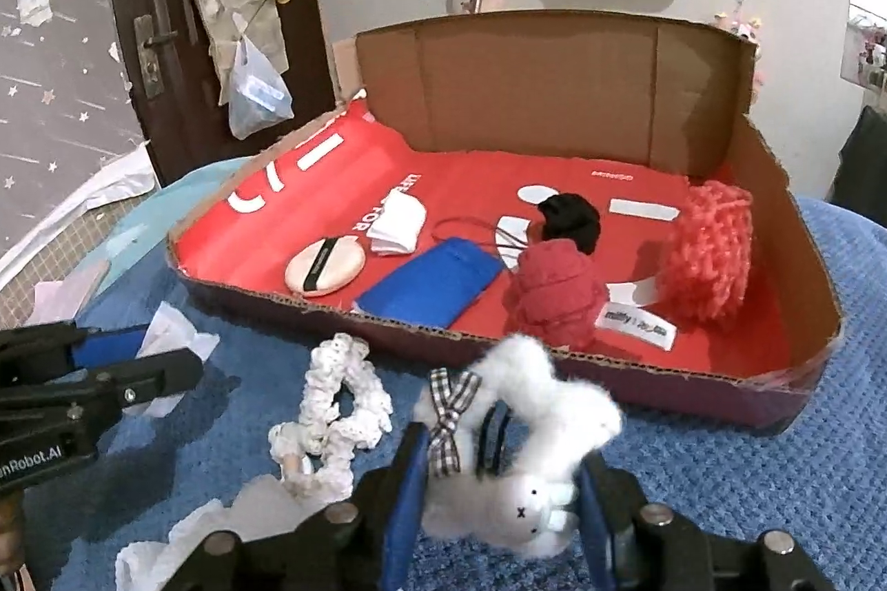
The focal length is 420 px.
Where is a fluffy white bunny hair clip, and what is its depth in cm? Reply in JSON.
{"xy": [520, 511], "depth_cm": 9.6}
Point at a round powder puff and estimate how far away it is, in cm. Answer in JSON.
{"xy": [344, 262], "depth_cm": 24.7}
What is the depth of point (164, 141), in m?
0.82
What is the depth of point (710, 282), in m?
0.17
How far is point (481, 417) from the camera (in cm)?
11.7
